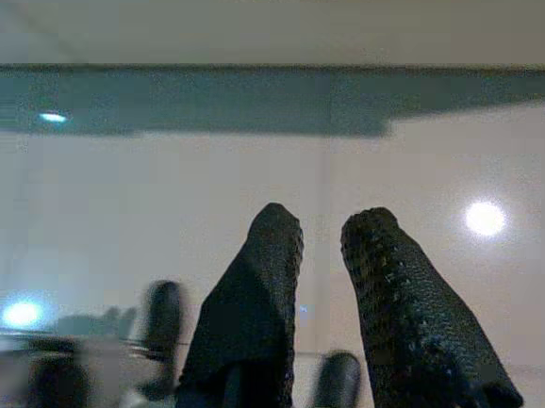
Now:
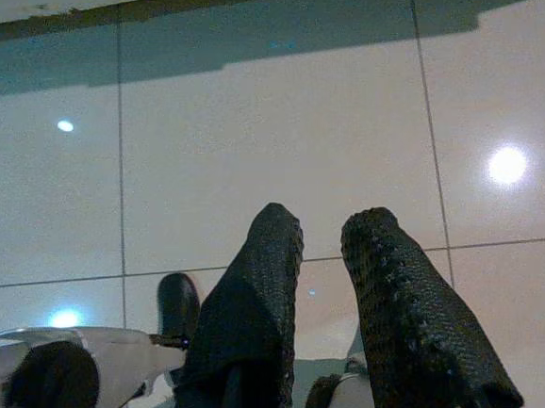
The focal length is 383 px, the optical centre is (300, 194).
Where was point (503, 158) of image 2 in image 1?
hidden
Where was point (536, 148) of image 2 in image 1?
hidden
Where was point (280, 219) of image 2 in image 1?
on the gripper
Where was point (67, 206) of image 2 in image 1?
out of view
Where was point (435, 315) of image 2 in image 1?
on the gripper
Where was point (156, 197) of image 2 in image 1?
[52, 262]
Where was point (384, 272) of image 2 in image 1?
on the gripper
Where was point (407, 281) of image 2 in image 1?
on the gripper
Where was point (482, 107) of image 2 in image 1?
hidden
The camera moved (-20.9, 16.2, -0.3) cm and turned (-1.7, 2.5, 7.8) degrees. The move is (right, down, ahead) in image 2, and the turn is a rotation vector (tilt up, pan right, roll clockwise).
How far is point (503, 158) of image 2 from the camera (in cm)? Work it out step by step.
Same point in image 1: hidden, so can't triangulate
Depth ~ 63.4 cm
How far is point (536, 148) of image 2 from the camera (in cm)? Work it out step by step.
Same point in image 1: hidden, so can't triangulate
Depth ~ 62.9 cm
